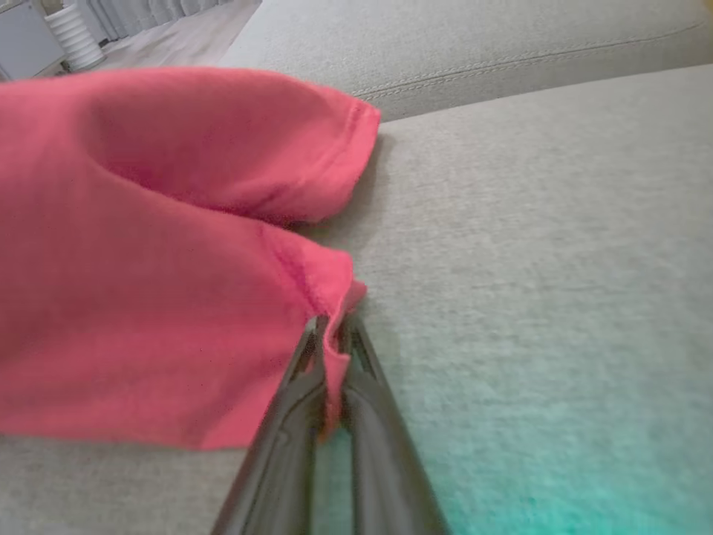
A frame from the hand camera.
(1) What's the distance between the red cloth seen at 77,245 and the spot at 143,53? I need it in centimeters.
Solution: 297.6 centimeters
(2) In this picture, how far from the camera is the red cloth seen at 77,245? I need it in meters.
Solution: 0.088 meters
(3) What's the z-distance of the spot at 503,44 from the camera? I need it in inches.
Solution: 13.4 inches
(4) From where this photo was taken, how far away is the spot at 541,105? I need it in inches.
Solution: 8.0 inches
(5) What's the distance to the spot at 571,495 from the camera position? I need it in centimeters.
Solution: 7.1 centimeters
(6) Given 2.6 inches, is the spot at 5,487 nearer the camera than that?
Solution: no
